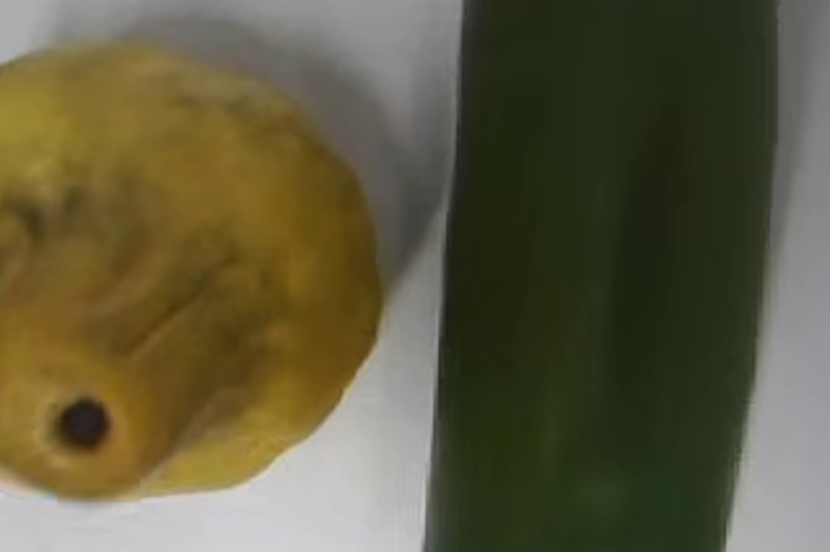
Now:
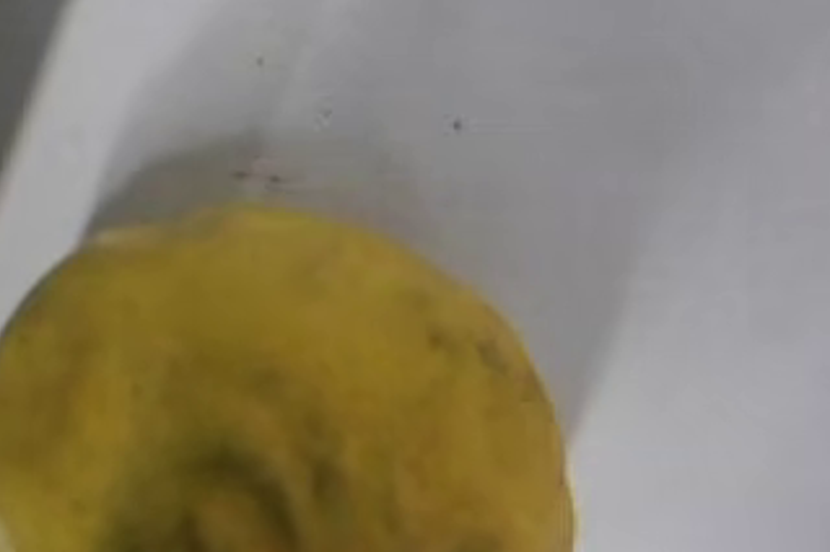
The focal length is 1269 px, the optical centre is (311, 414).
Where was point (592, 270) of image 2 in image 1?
[402, 86]
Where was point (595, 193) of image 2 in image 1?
[390, 22]
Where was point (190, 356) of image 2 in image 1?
out of view
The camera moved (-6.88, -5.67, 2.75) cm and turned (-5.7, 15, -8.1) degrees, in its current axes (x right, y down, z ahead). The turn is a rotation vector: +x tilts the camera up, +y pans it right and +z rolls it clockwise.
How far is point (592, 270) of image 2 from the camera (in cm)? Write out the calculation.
Same point in image 1: (402, 86)
Lens distortion: small
Corrected for the turn = (402, 86) rotated by (5.7, -15, 8.1) degrees = (122, -65)
Disparity in x = 122 - 592 = -470 px
Pixels from centre = 122 - 311 = -189 px
Depth = (focal length * move right - pixels from centre * move ahead) / disparity = (1269 * (-6.88) - (-189) * 2.75) / (-470) = (-8730.72 - (-519.75)) / (-470) = -8210.97 / (-470) = 17.5 cm
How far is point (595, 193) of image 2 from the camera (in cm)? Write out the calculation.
Same point in image 1: (390, 22)
Lens distortion: small
Corrected for the turn = (390, 22) rotated by (5.7, -15, 8.1) degrees = (119, -136)
Disparity in x = 119 - 595 = -476 px
Pixels from centre = 119 - 311 = -192 px
Depth = (focal length * move right - pixels from centre * move ahead) / disparity = (1269 * (-6.88) - (-192) * 2.75) / (-476) = (-8730.72 - (-528)) / (-476) = -8202.72 / (-476) = 17.2 cm
